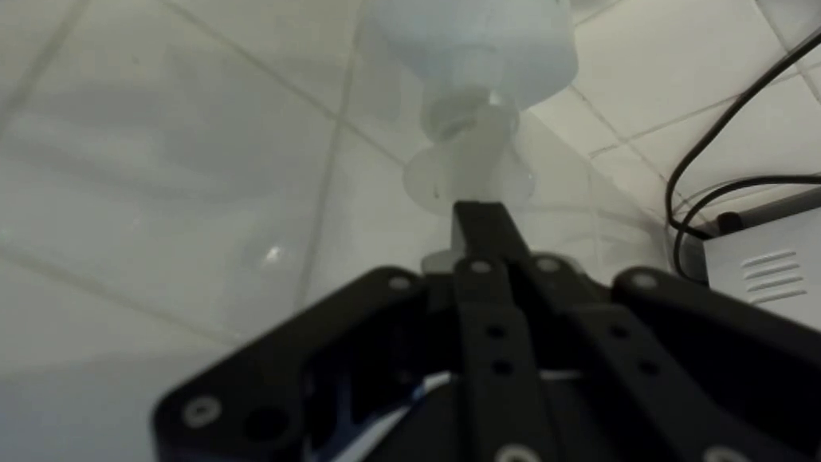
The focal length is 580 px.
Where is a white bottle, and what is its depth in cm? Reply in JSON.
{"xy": [469, 13], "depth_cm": 18.1}
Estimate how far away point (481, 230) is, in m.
0.15
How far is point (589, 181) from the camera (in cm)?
43.1
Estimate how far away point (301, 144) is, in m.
0.25
